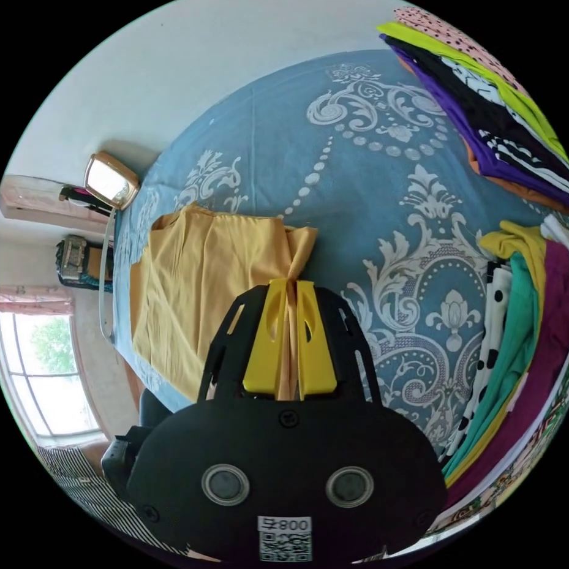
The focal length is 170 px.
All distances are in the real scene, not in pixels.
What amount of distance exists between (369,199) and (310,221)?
0.090 meters

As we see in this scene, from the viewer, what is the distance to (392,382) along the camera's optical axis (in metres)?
0.171

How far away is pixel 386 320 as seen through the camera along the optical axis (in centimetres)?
18.4

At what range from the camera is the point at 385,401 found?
6.59 inches

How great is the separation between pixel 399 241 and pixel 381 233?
0.024m

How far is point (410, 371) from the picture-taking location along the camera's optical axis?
0.532 ft

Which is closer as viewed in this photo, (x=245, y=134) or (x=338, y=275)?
(x=338, y=275)

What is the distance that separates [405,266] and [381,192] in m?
0.107

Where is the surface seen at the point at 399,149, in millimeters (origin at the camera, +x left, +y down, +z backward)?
(-171, -206, -174)

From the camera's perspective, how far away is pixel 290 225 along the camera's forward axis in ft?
0.842

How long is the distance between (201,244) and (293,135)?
11.30 inches

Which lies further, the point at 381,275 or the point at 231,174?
the point at 231,174

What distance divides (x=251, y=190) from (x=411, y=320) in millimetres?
342

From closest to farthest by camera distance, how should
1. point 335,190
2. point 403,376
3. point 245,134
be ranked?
point 403,376 → point 335,190 → point 245,134

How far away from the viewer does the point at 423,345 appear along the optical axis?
0.519 ft

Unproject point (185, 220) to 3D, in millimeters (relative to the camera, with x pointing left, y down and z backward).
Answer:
(221, -142, -333)

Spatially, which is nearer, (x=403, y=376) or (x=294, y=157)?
(x=403, y=376)

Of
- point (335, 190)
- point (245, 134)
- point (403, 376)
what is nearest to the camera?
point (403, 376)

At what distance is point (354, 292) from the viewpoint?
205mm

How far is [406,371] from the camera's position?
0.165m

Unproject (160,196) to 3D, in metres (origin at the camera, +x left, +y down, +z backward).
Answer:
(0.515, -0.362, -0.547)

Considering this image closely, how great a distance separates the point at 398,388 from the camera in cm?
16.6

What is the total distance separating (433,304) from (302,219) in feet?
0.703
